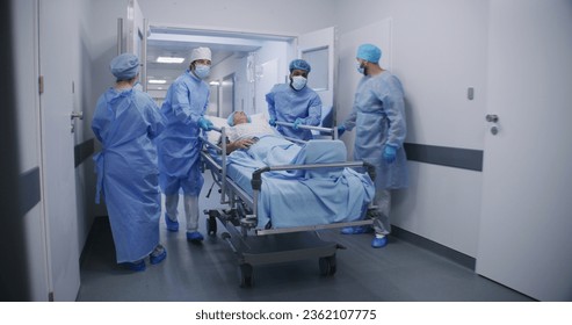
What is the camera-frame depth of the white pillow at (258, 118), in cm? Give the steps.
Edge pixels: (249, 117), (267, 117)
True size parallel to the image plane ≈ 17.5 cm
Size in pixels = 267 - 249 = 18 px
Focal length ≈ 410 px
Distance = focal length × true size / size in pixels = 410 × 17.5 / 18 = 398.6 cm
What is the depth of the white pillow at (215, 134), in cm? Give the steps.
Edge pixels: (216, 116), (216, 144)
True size parallel to the image plane ≈ 25.8 cm
Size in pixels = 144 - 116 = 28 px
Distance = focal length × true size / size in pixels = 410 × 25.8 / 28 = 377.8 cm
